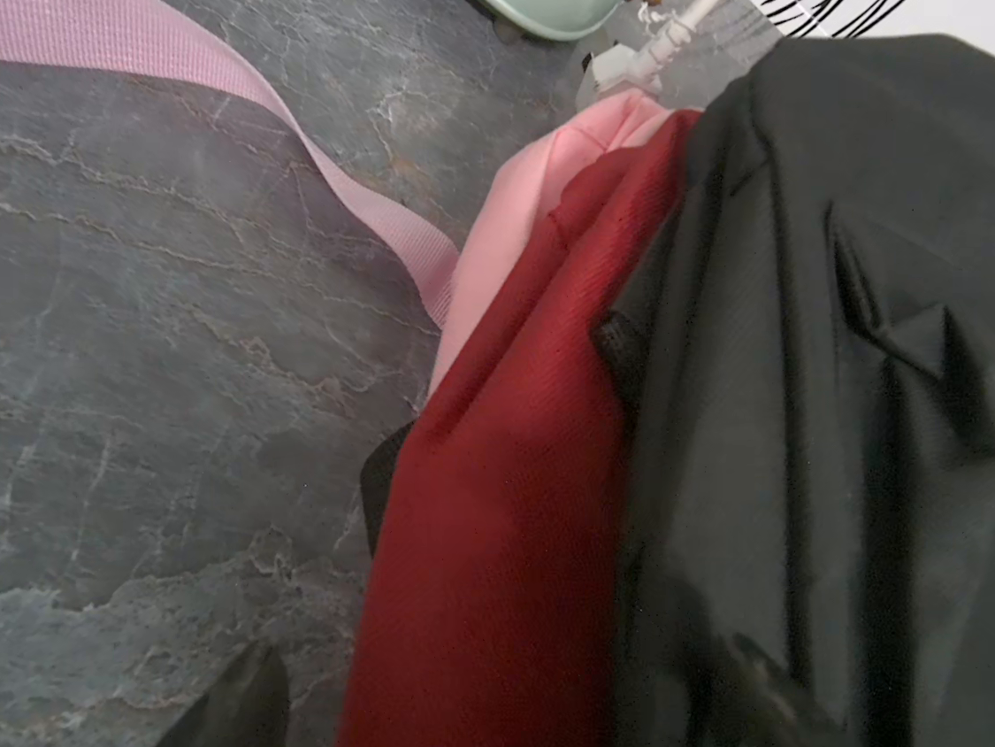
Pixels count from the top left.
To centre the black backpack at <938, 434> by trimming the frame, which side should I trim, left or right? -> left
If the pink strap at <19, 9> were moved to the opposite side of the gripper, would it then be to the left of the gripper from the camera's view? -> no
